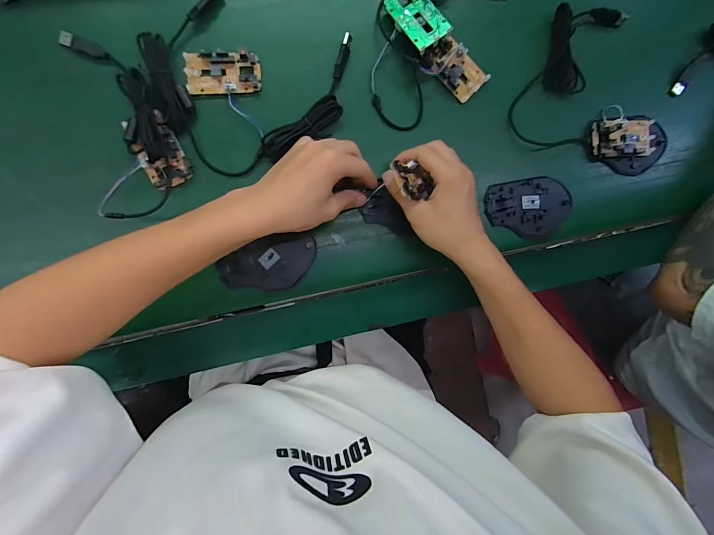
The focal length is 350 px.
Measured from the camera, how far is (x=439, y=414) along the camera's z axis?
1.178 feet

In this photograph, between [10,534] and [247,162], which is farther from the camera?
[247,162]

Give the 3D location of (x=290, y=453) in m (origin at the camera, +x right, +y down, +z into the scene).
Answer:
(-0.052, 0.146, 0.277)

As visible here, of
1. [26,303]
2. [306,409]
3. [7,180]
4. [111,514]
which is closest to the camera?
[111,514]

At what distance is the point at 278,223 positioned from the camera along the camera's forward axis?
1.091ft

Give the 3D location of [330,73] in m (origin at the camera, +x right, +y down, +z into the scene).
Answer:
(-0.030, -0.227, 0.413)

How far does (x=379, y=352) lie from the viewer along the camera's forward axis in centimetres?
52.8

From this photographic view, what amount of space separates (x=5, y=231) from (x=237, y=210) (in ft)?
0.95

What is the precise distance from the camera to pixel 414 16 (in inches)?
15.99

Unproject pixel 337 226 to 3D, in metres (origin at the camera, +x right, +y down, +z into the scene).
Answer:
(-0.023, -0.049, 0.417)

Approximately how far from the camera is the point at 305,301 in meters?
0.42

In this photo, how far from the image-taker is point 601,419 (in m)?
0.33

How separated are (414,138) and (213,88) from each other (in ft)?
0.78

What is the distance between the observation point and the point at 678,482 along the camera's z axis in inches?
57.39

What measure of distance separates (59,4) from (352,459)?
54.6cm

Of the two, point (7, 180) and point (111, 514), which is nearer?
point (111, 514)

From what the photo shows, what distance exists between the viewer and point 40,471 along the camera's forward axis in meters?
0.20

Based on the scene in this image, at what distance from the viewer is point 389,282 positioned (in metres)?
0.43

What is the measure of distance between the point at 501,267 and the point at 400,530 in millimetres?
245

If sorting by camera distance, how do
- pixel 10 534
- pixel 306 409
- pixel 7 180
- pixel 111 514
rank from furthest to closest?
pixel 7 180, pixel 306 409, pixel 111 514, pixel 10 534

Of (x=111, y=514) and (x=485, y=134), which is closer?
(x=111, y=514)

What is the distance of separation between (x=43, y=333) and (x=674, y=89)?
76.2 cm

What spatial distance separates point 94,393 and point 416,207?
1.059 ft
